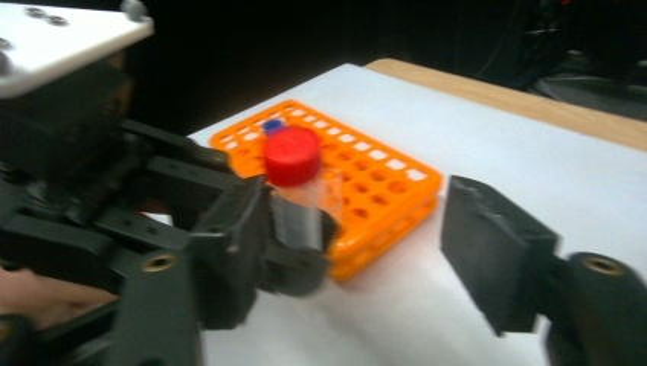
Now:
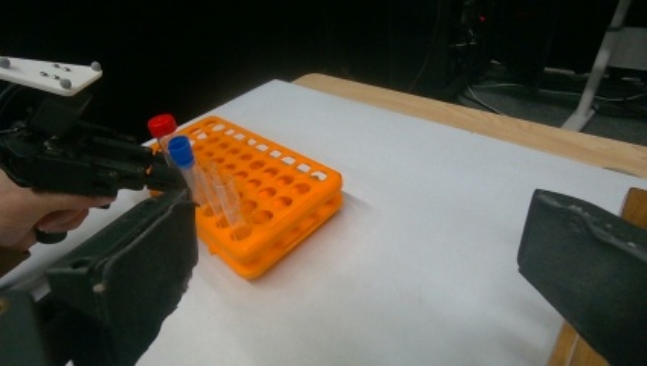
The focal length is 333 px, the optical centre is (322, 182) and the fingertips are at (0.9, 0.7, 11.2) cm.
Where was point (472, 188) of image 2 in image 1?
[590, 200]
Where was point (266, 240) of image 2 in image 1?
[364, 241]
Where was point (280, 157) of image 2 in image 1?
[368, 151]
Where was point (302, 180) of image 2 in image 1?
[398, 178]
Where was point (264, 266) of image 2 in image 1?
[354, 268]
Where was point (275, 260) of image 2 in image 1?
[366, 262]
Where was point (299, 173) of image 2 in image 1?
[393, 169]
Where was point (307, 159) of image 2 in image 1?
[402, 155]
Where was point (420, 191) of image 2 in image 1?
[525, 199]
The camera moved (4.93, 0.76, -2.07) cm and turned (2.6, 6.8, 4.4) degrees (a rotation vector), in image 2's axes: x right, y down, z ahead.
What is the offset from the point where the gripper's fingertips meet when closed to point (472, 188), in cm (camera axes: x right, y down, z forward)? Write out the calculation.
In image 1: (590, 200)
Lens distortion: small
Corrected for the turn = (590, 200) rotated by (-2.6, -6.8, -4.4) degrees = (532, 196)
Disparity in x = 532 - 472 = 60 px
Pixels from centre = 532 - 322 = 210 px
Depth = (focal length * move right - pixels from centre * move ahead) / disparity = (333 * 4.93 - 210 * (-2.07)) / 60 = (1641.69 - (-434.7)) / 60 = 2076.39 / 60 = 34.6 cm
Right of the camera = (x - centre x) * depth / focal length = (472 - 322) * 34.6 / 333 = 15.6 cm
Down from the camera = (y - centre y) * depth / focal length = (188 - 182) * 34.6 / 333 = 0.6 cm
Offset = (right, down, depth) - fingertips = (15.6, 0.6, 34.6) - (0.9, 0.7, 11.2) = (14.7, -0.1, 23.4) cm
Is that point where the fingertips would close? no
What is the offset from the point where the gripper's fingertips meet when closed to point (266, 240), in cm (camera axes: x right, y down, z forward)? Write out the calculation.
In image 1: (364, 241)
Lens distortion: small
Corrected for the turn = (364, 241) rotated by (-2.6, -6.8, -4.4) degrees = (329, 254)
Disparity in x = 329 - 266 = 63 px
Pixels from centre = 329 - 322 = 7 px
Depth = (focal length * move right - pixels from centre * move ahead) / disparity = (333 * 4.93 - 7 * (-2.07)) / 63 = (1641.69 - (-14.49)) / 63 = 1656.18 / 63 = 26.3 cm
Right of the camera = (x - centre x) * depth / focal length = (266 - 322) * 26.3 / 333 = -4.4 cm
Down from the camera = (y - centre y) * depth / focal length = (240 - 182) * 26.3 / 333 = 4.6 cm
Offset = (right, down, depth) - fingertips = (-4.4, 4.6, 26.3) - (0.9, 0.7, 11.2) = (-5.3, 3.9, 15.1) cm
Is that point where the fingertips would close? no
